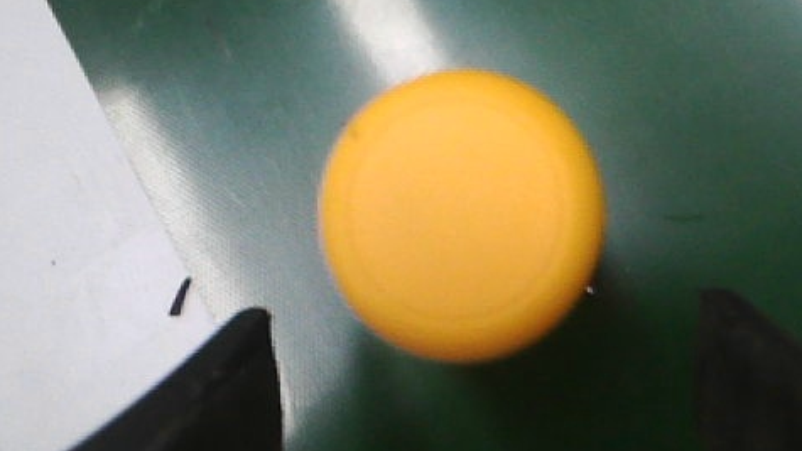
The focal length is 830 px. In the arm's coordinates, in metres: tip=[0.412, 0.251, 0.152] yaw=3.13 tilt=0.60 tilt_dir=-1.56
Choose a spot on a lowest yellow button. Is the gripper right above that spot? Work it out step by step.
Lowest yellow button: pixel (461, 203)
Where the gripper would land: (499, 366)
Error right in the picture ≈ -0.002 m
Error up in the picture ≈ 0.014 m
Picture right, in the arm's axes = (cos(yaw), sin(yaw)) = (cos(3.13), sin(3.13)) = (-1.000, 0.012)
Picture up, in the arm's axes = (-sin(yaw), cos(yaw)) = (-0.012, -1.000)
Move = error right × picture right + error up × picture up = -0.002 × (-1.000, 0.012) + 0.014 × (-0.012, -1.000) = (0.002, -0.014) m
Goal = tip + move = (0.412, 0.251) + (0.002, -0.014) = (0.414, 0.237) m
Length of the move = √(0.002² + (-0.014)²) = 0.014 m
Lined up (within 0.02 m)? 0.014 < 0.02, so yes
